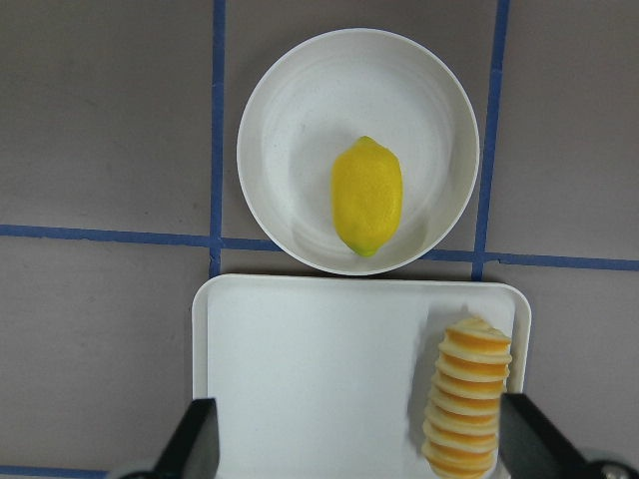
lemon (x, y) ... (367, 195)
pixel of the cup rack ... not in view
